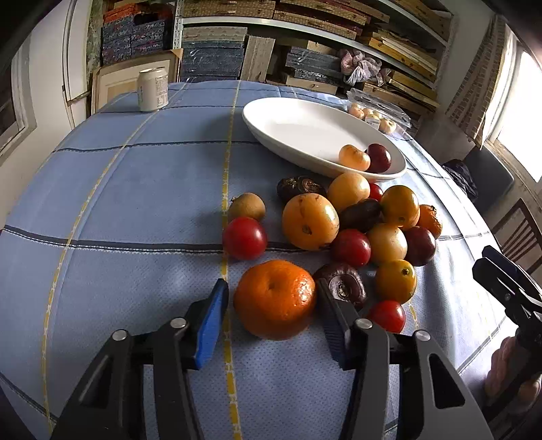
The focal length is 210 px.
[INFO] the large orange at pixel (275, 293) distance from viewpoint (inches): 3.9
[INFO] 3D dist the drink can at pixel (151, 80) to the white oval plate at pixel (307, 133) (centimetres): 31.0
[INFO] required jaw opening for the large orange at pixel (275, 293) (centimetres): 4.2
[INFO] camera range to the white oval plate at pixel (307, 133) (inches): 12.1
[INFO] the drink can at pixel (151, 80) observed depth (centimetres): 26.1
